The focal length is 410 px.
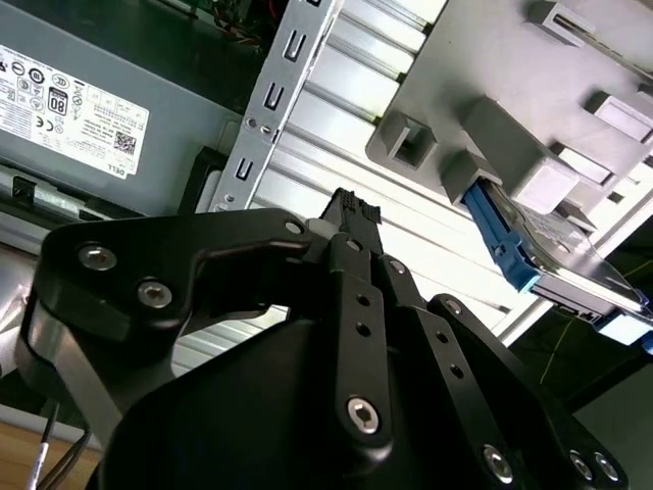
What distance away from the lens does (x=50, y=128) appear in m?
0.200

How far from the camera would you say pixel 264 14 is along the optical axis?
29.1cm

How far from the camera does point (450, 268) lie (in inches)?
16.86

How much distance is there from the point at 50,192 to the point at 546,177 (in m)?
0.262

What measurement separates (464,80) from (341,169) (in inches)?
4.98

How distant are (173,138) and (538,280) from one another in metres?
0.219

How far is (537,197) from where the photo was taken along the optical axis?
0.221 metres

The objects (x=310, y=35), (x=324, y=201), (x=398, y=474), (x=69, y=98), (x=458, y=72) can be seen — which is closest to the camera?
(x=398, y=474)

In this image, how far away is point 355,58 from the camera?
0.320 meters

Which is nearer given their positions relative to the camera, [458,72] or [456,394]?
[456,394]

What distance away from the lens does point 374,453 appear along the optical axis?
5.9cm

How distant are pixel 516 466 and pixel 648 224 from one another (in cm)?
151.5

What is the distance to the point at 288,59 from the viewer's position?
0.163 meters

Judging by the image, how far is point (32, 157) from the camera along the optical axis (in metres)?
0.208

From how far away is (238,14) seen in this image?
0.292 m

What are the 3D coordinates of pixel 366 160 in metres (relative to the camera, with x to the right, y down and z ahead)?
(0.038, -0.075, 0.367)

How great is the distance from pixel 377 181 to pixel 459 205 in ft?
0.263

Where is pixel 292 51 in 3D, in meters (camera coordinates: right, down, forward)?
(-0.013, -0.077, 0.162)

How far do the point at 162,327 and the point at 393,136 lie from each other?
0.944ft

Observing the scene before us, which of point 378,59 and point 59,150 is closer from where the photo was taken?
point 59,150

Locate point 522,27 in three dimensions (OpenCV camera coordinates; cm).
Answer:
(14.7, -16.1, 29.7)

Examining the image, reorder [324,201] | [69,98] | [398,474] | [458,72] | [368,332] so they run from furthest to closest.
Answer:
[324,201], [458,72], [69,98], [368,332], [398,474]
